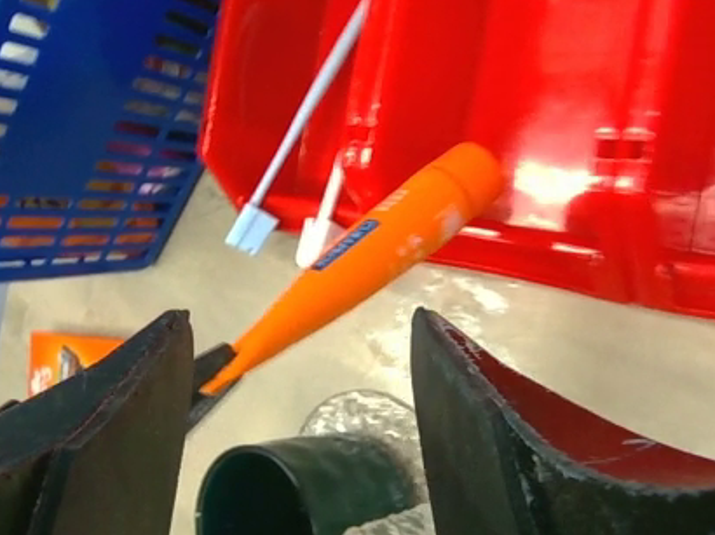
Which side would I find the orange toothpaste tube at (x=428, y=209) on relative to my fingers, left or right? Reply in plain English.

With respect to the fingers, the orange toothpaste tube at (x=428, y=209) is located on the right.

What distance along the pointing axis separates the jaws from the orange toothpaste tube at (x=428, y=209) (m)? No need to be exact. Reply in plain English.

The forward offset of the orange toothpaste tube at (x=428, y=209) from the gripper's fingertips along the tool axis is 0.10 m.

